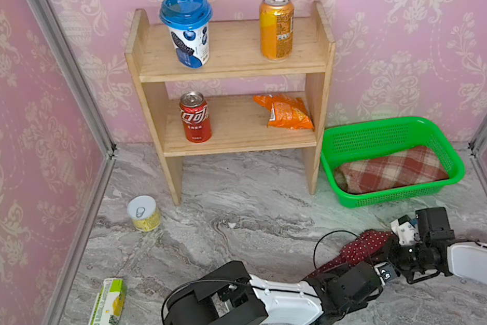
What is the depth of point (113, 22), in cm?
93.4
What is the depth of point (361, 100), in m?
1.129
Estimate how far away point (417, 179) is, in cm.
104.3
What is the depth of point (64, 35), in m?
0.970
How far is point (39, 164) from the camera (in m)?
0.925
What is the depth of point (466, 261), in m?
0.654
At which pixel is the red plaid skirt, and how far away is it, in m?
(412, 164), 1.072 m
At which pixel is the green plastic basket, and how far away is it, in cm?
(341, 143), 117.2 cm
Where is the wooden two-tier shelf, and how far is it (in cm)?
(240, 124), 99.2 cm
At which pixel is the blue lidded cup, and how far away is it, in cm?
(187, 17), 68.9 cm
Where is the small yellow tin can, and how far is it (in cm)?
(145, 213), 100.5 cm
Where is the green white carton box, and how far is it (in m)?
(109, 308), 0.859 m
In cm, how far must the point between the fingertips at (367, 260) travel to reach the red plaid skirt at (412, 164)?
31.3
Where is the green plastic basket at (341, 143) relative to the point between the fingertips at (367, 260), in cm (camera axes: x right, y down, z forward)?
-2.4, -31.2, 22.5
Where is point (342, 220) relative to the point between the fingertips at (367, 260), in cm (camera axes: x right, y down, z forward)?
-4.3, -8.8, 10.3
